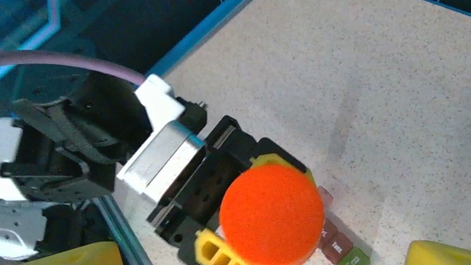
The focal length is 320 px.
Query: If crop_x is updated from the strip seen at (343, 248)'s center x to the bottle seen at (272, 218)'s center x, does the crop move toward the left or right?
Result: Left
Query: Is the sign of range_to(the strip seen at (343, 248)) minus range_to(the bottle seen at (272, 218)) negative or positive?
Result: Positive
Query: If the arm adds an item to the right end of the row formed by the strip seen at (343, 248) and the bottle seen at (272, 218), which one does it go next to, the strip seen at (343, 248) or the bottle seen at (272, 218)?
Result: The strip
